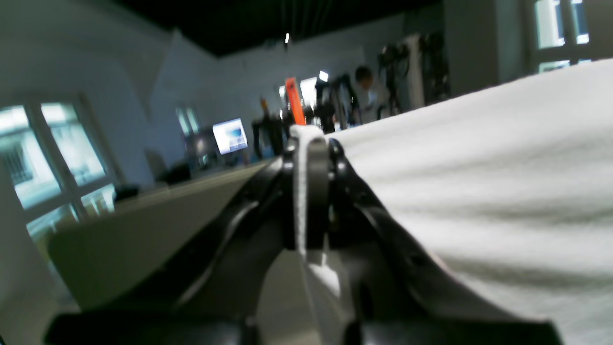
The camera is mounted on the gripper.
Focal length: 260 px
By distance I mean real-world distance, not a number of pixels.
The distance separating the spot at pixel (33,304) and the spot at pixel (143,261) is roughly 141.4 centimetres.
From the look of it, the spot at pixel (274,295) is 66.2 centimetres from the camera.
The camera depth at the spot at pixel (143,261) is 58.1 centimetres.
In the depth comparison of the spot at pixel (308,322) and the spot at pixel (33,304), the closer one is the spot at pixel (308,322).
